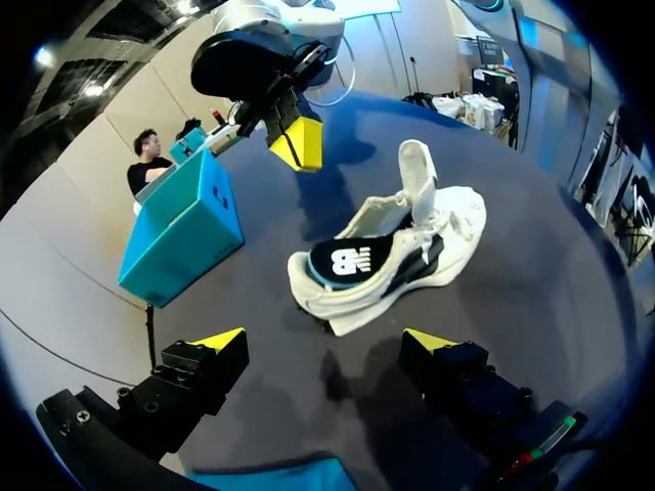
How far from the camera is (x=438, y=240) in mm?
223

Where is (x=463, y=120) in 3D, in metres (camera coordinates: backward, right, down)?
(-1.644, 1.470, -1.393)

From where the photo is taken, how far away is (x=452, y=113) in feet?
5.438

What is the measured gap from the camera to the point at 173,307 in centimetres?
40.3

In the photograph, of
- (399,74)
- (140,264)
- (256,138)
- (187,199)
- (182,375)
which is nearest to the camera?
(182,375)

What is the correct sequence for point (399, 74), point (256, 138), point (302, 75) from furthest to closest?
point (399, 74) → point (256, 138) → point (302, 75)

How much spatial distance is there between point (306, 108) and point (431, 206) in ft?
0.453

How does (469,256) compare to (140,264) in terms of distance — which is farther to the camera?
(140,264)

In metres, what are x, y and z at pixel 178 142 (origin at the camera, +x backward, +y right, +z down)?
(-1.271, -1.166, -0.861)

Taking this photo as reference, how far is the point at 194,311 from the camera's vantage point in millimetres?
374

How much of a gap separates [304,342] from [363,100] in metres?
0.810

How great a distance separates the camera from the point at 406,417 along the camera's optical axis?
7.18 inches

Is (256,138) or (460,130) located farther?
(256,138)

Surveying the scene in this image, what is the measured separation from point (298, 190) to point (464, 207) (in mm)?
341

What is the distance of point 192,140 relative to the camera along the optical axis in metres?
1.338

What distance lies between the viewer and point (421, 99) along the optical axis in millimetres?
1747

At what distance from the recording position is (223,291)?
1.236ft

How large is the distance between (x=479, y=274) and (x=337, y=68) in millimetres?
2239

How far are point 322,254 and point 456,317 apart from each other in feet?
0.611

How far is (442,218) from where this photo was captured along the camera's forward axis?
20.5cm

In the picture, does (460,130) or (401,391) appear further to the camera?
(460,130)

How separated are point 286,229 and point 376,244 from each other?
8.54 inches

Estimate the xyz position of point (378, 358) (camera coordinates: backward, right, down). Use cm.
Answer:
(-23.6, 6.5, 13.1)
